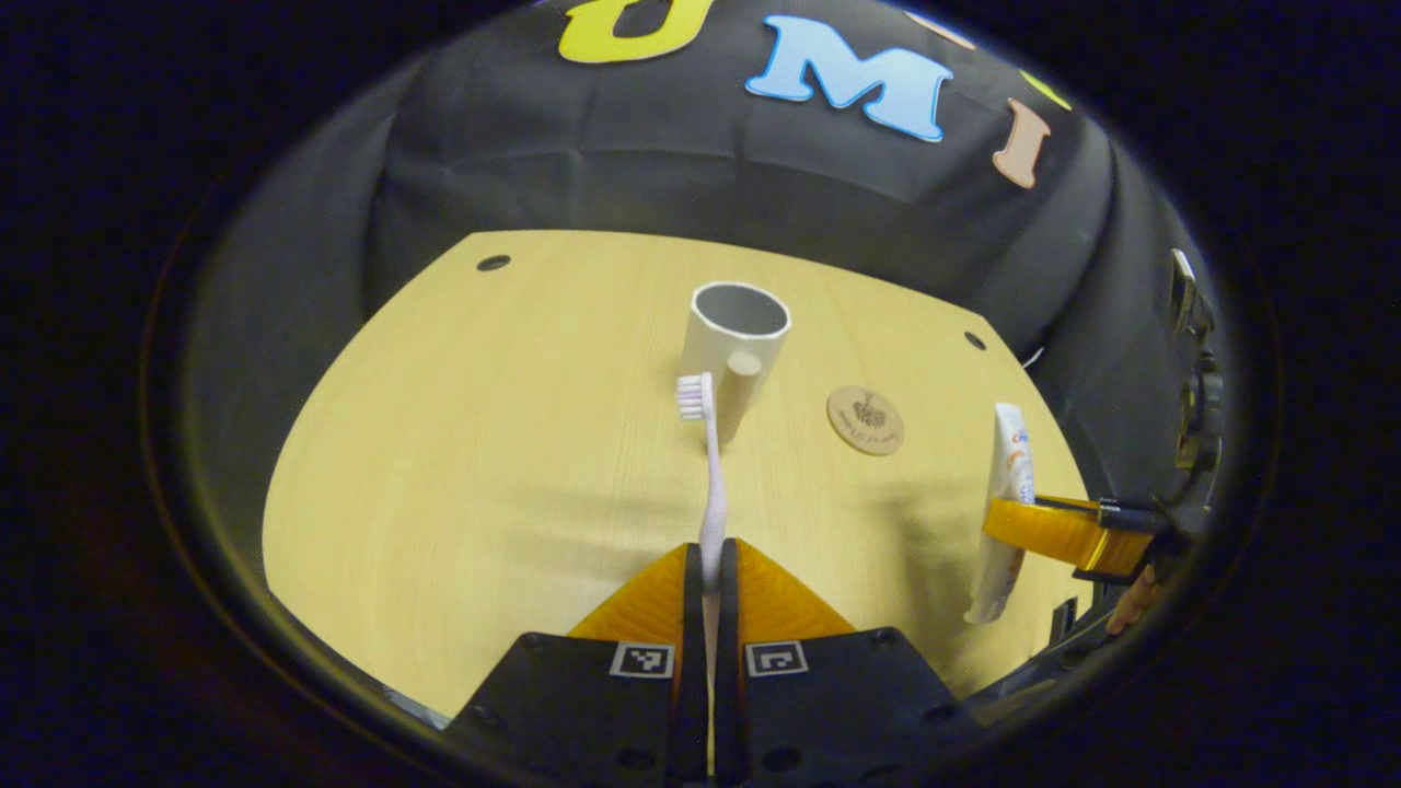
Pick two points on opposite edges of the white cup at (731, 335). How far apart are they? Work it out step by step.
True span ≈ 6.7 cm
Opposite edges: (689, 323), (779, 349)
Span in the image = √((779 − 689)² + (349 − 323)²) = 94 px
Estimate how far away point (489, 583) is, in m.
0.175
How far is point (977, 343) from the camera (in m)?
0.488
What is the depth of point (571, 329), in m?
0.363
